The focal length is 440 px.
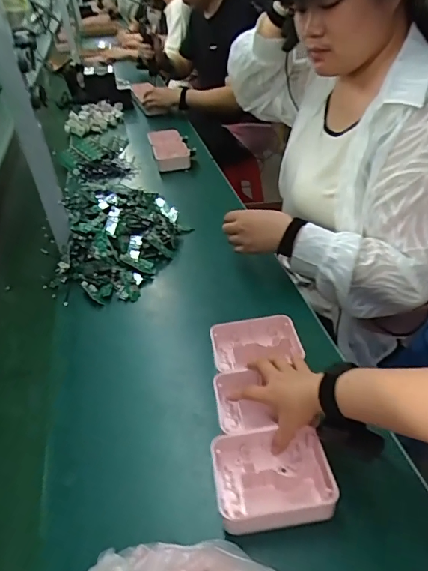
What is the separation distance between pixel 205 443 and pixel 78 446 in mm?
176

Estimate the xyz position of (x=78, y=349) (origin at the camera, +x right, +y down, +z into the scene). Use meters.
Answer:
(-0.225, 0.107, 0.726)

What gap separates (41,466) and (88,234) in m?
0.462

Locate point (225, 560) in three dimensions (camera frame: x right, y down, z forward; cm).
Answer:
(1.1, 26.5, 41.9)

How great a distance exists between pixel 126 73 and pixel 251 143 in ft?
2.967

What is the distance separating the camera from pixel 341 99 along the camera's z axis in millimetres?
841

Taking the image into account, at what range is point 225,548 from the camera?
1.387 feet

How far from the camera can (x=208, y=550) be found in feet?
1.389

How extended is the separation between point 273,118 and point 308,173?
0.856 ft

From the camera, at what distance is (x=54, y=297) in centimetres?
83.5

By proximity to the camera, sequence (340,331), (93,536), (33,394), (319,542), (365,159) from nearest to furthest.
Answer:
(319,542) < (93,536) < (33,394) < (365,159) < (340,331)

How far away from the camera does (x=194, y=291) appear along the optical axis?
83.2 centimetres

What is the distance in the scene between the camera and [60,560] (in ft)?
1.743

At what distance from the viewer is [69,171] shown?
1.292 m

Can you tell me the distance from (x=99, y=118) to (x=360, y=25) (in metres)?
1.137

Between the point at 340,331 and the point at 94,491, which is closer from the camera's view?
the point at 94,491

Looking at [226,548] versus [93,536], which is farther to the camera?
[93,536]

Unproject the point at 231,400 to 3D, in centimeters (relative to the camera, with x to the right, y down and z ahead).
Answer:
(2.4, 15.5, 58.7)

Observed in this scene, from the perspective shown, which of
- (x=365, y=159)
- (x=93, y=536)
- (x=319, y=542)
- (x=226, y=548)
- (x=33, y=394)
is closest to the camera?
(x=226, y=548)

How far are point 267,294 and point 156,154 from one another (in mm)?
699

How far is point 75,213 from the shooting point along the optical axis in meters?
0.929

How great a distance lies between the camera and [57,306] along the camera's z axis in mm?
812

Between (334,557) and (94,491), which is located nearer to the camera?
(334,557)
